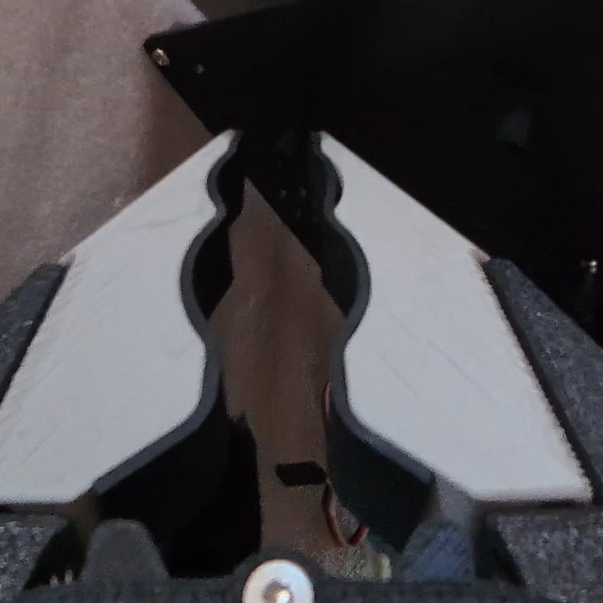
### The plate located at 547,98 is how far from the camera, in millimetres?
120 mm from the camera.

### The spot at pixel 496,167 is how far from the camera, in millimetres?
144 mm from the camera.

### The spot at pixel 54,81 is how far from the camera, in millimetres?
130 mm from the camera.

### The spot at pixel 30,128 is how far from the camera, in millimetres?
125 mm from the camera.

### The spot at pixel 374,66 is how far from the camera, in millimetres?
130 mm from the camera.

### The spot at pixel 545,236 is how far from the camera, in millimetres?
160 mm from the camera.

